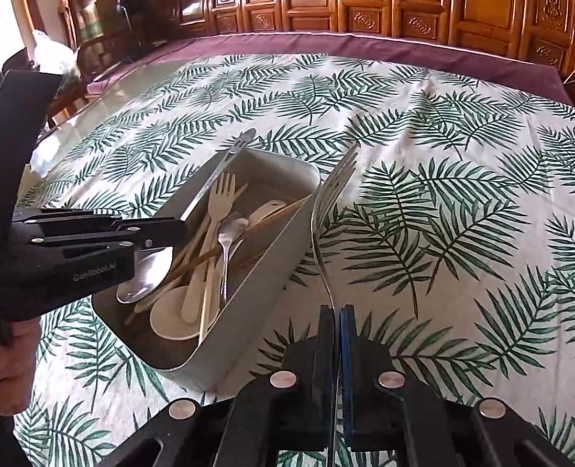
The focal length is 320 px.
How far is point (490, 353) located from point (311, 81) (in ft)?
1.628

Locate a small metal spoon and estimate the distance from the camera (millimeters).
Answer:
[229, 232], 275 millimeters

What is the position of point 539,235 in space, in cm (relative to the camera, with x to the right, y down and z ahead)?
(24.3, 0.2, 24.5)

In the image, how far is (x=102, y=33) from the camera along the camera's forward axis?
133.5cm

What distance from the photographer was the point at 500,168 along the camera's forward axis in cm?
31.2

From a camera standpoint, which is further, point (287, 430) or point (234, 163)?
point (234, 163)

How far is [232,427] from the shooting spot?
0.063 metres

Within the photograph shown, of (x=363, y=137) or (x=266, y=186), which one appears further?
(x=363, y=137)

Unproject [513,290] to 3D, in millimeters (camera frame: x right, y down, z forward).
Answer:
(187, 49, 218)

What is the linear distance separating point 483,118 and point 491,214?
204 millimetres

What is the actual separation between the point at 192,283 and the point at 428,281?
0.638 ft

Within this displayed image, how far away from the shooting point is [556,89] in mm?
630

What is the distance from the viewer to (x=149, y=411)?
21.2 cm

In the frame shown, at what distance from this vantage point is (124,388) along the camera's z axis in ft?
0.743

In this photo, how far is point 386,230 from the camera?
0.934 ft

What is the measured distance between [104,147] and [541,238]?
670 mm

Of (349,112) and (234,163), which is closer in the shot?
(234,163)

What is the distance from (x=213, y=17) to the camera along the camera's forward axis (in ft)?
4.441

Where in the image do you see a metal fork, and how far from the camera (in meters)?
(316, 217), 0.268 meters
